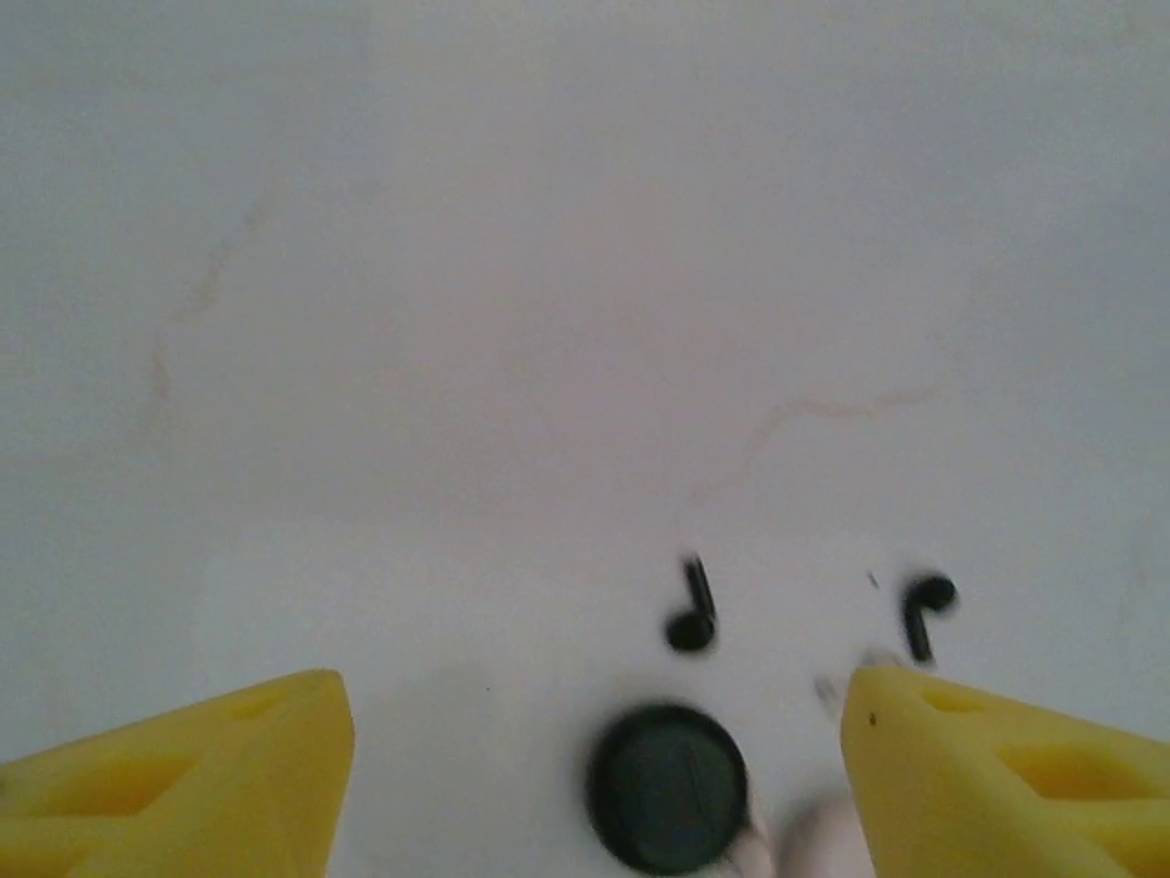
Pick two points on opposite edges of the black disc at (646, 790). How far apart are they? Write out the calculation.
True size ≈ 4.8 cm
Edge pixels: (587, 790), (746, 790)
Size in the image = 746 - 587 = 159 px
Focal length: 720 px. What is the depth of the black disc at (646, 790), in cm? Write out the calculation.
Depth = focal length * true size / size in the image = 720 * 4.8 / 159 = 21.7 cm
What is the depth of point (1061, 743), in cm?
6.7
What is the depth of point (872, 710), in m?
0.080
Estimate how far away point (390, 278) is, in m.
0.269
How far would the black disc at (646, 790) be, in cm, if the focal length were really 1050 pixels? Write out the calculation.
Depth = focal length * true size / size in the image = 1050 * 4.8 / 159 = 31.7 cm
